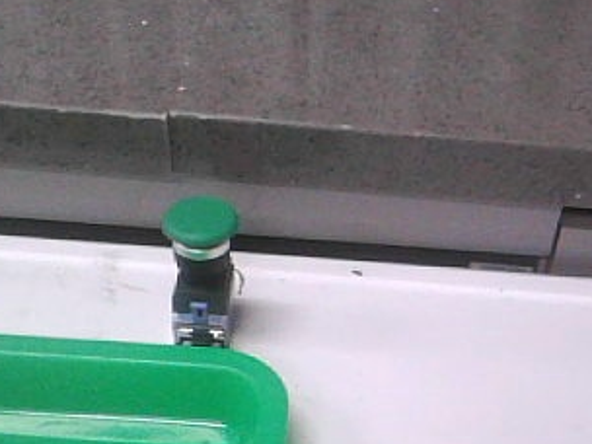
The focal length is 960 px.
1. Out of the surface at x=480, y=34 and the surface at x=404, y=365, which is closer in?
the surface at x=404, y=365
2. Does the surface at x=84, y=369 lie farther from the camera than the surface at x=466, y=259?
no
3. How much distance separates the camera from the surface at x=250, y=199?
56.5 cm
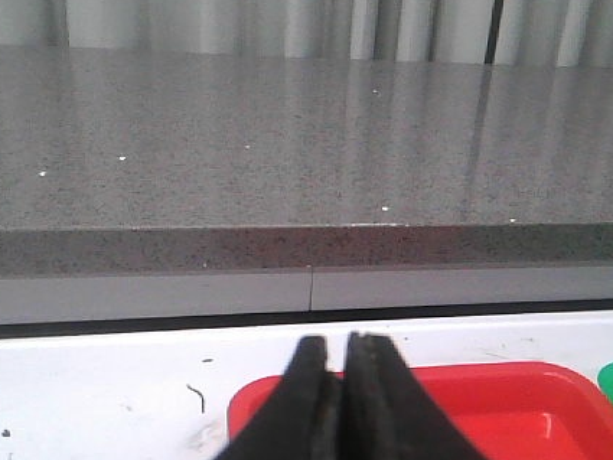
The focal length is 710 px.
4. Out of the surface at x=219, y=297 and the surface at x=586, y=55, which is closer in?
the surface at x=219, y=297
5. Does the surface at x=181, y=404 lie farther from the camera than the surface at x=170, y=159?
no
6. How much distance separates the camera from the surface at x=217, y=342?
59.4 cm
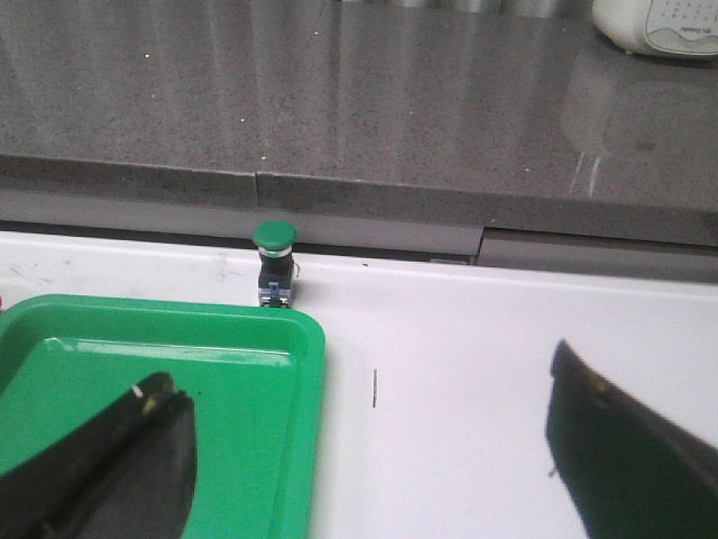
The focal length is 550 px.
7. Out of the surface at x=412, y=200 and the surface at x=321, y=340, which is closer in?
the surface at x=321, y=340
8. Does the surface at x=195, y=500 lie farther from the camera than the surface at x=498, y=321?
no
9. How much distance separates the camera from the surface at x=230, y=297?
52.4 cm
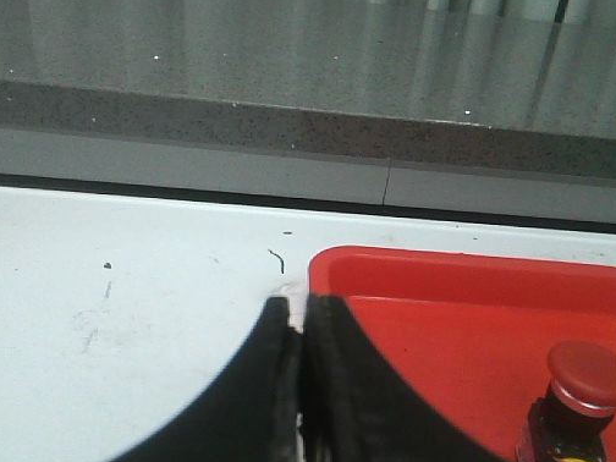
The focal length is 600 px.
10. Out of the surface at x=482, y=207 and the surface at x=278, y=275, which is closer in?
the surface at x=278, y=275
11. Does the surface at x=589, y=286 lie farther from the camera than the surface at x=579, y=27?
no
12. How much distance separates the camera from the surface at x=532, y=275?
43.8 cm
